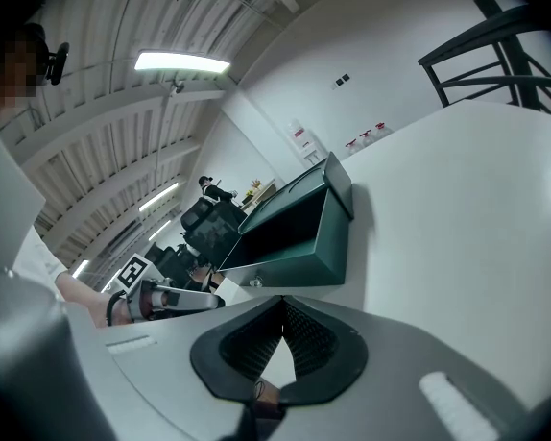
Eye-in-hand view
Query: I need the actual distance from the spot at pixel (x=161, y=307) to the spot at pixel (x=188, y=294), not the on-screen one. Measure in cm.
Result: approximately 4.3 cm
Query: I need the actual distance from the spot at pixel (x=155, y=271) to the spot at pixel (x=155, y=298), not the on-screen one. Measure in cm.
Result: approximately 6.0 cm
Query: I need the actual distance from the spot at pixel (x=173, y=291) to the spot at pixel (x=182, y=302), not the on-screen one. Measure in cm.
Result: approximately 2.0 cm
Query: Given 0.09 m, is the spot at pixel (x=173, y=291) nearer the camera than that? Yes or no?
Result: no
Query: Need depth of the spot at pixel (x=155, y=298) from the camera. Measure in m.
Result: approximately 0.152 m
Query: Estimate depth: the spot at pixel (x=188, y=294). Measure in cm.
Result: approximately 16.8 cm
